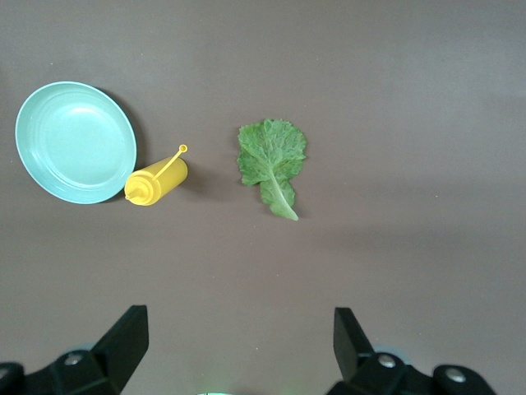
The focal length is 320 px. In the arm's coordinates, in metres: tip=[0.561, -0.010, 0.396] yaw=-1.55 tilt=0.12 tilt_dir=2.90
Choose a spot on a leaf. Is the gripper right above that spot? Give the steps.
Leaf: at (271, 156)
Where the gripper would land: (263, 181)
Gap right in the image ~ 0.015 m
Gap up in the image ~ 0.042 m
Image right, in the arm's axes = (cos(yaw), sin(yaw)) = (cos(-1.55), sin(-1.55)) = (0.021, -1.000)
Image up, in the arm's axes = (-sin(yaw), cos(yaw)) = (1.000, 0.021)
Move = gap right * image right + gap up * image up = 0.015 * (0.021, -1.000) + 0.042 * (1.000, 0.021) = (0.042, -0.014) m
Target = tip + move = (0.561, -0.010) + (0.042, -0.014) = (0.603, -0.024) m
Length of the move = sqrt(0.042**2 + (-0.014)**2) = 0.044 m
Lined up (within 0.02 m)? 0.044 >= 0.02, so no
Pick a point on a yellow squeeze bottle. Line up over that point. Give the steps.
Yellow squeeze bottle: at (150, 183)
Where the gripper would land: (263, 181)
Gap right in the image ~ -0.138 m
Gap up in the image ~ 0.024 m
Image right, in the arm's axes = (cos(yaw), sin(yaw)) = (cos(-1.55), sin(-1.55)) = (0.021, -1.000)
Image up, in the arm's axes = (-sin(yaw), cos(yaw)) = (1.000, 0.021)
Move = gap right * image right + gap up * image up = -0.138 * (0.021, -1.000) + 0.024 * (1.000, 0.021) = (0.021, 0.139) m
Target = tip + move = (0.561, -0.010) + (0.021, 0.139) = (0.582, 0.129) m
Length of the move = sqrt(0.021**2 + 0.139**2) = 0.141 m
Lined up before moving (within 0.02 m)? 0.141 >= 0.02, so no
